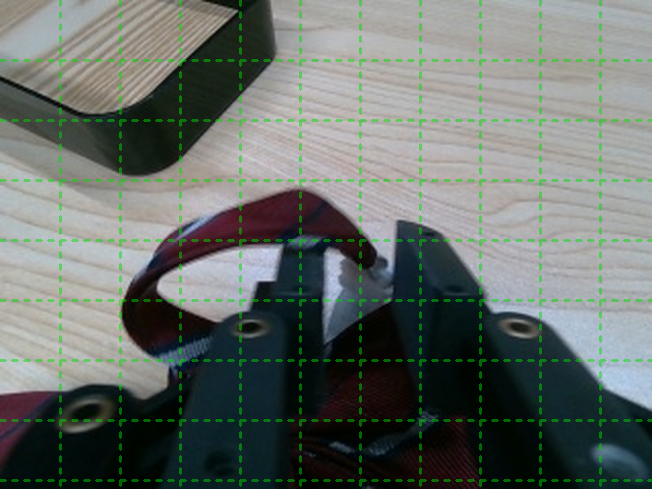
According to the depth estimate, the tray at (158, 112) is 147 mm from the camera.
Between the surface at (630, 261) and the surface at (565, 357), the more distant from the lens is the surface at (630, 261).
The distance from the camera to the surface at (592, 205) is 145 mm.
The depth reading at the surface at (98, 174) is 168 mm.
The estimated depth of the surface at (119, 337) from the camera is 133 mm.
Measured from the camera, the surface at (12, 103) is 165 mm away.
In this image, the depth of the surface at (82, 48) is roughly 198 mm.
